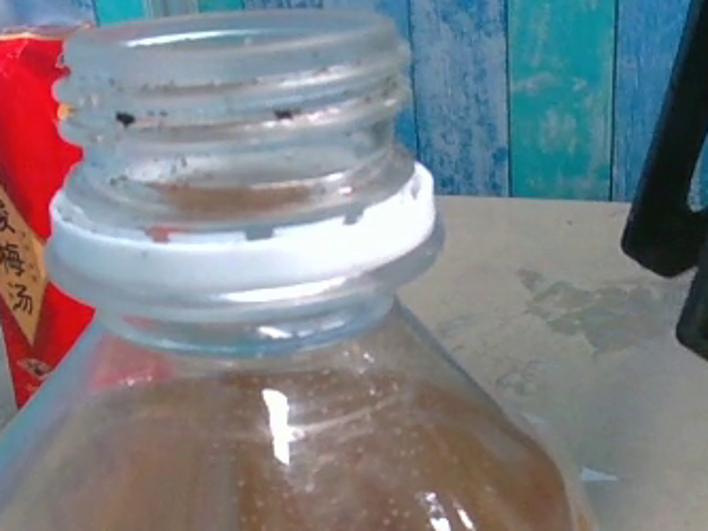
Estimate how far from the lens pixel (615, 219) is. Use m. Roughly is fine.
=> Looks like 0.59 metres.
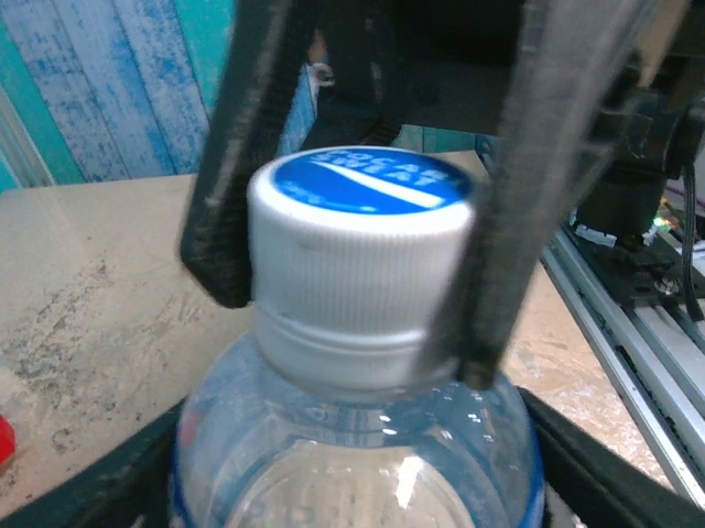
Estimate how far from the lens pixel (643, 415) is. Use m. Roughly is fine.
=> Looks like 0.25 metres.
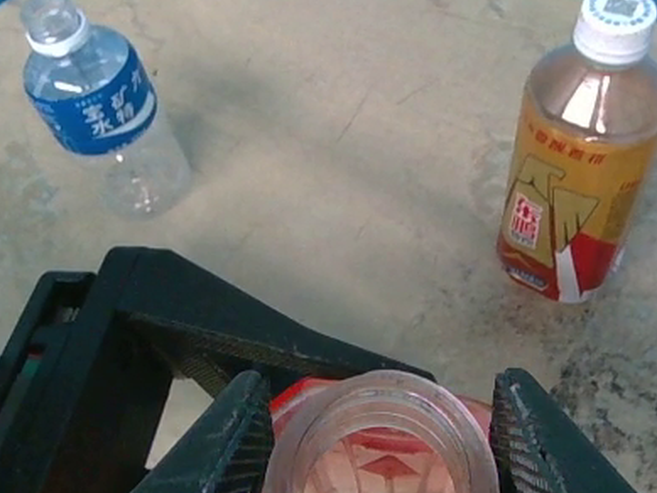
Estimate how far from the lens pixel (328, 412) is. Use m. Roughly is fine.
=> Looks like 0.10 metres.
